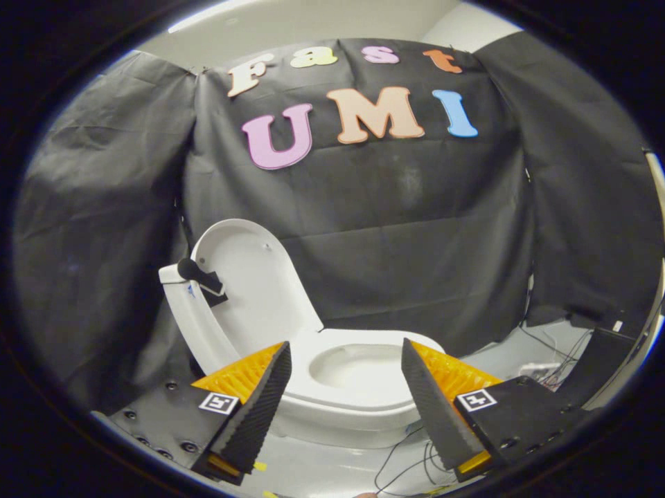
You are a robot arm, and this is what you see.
**Looking at this photo, what's the depth of the toilet lid at (255,283)?**
approx. 55.5 cm

**What's the spatial distance between the point at (174,272) and the point at (526,173)?**
approx. 139.8 cm

**Depth to the point at (325,115), please.**
approx. 73.9 cm

**Determine whether the point at (440,330) is positioned farther from the camera than the point at (174,272).**
yes

